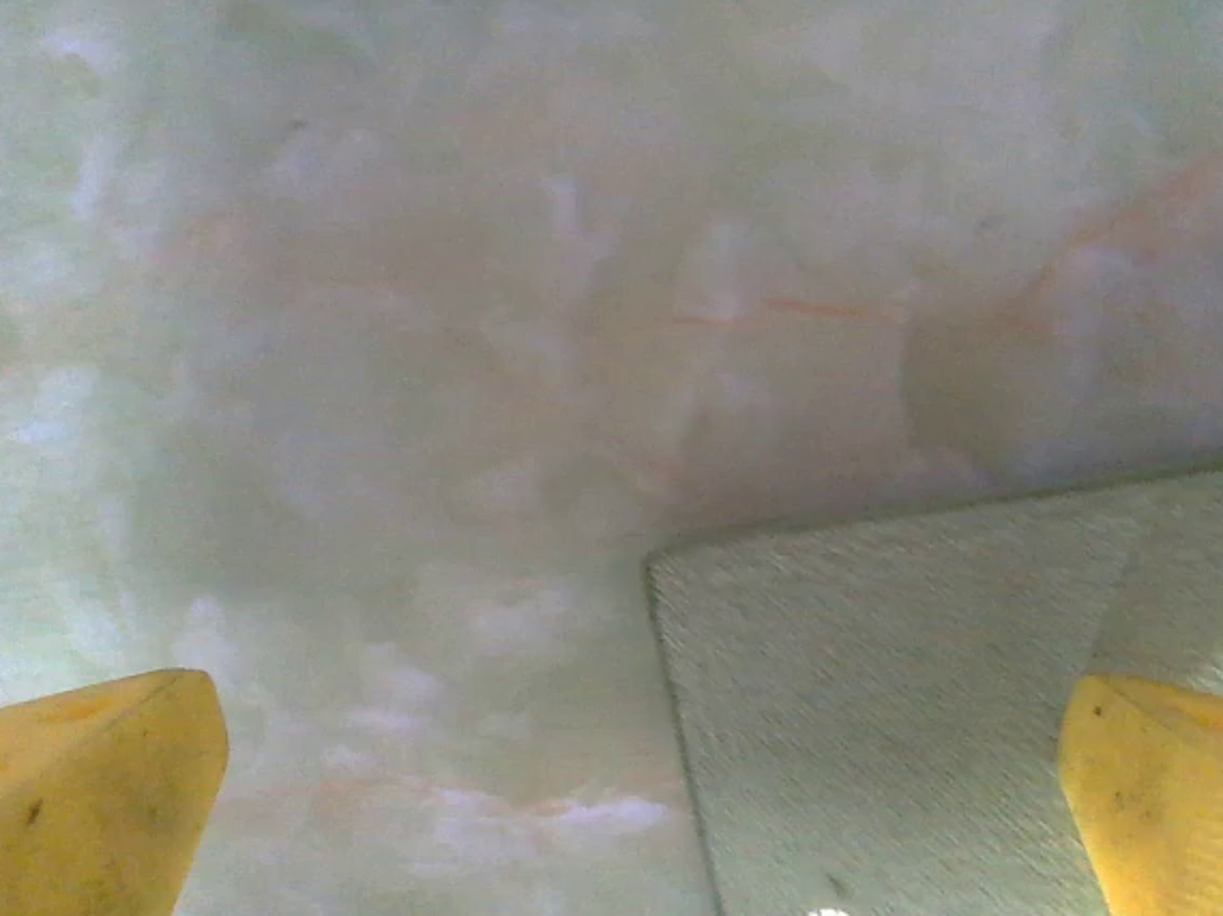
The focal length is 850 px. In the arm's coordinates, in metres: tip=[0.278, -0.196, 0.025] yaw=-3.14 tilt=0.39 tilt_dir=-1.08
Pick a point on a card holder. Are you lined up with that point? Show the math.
Card holder: at (951, 702)
Going straight down, the gripper lands at: (659, 614)
Offset right in the image ≈ 0.037 m
Offset up in the image ≈ -0.008 m
Image right, in the arm's axes = (cos(yaw), sin(yaw)) = (cos(-3.14), sin(-3.14)) = (-1.000, -0.002)
Image up, in the arm's axes = (-sin(yaw), cos(yaw)) = (0.002, -1.000)
Move = offset right × image right + offset up × image up = 0.037 × (-1.000, -0.002) + (-0.008) × (0.002, -1.000) = (-0.037, 0.008) m
Target = tip + move = (0.278, -0.196) + (-0.037, 0.008) = (0.241, -0.188) m
Distance to move = √((-0.037)² + 0.008²) = 0.038 m
Lined up (within 0.02 m)? 0.038 ≥ 0.02, so no
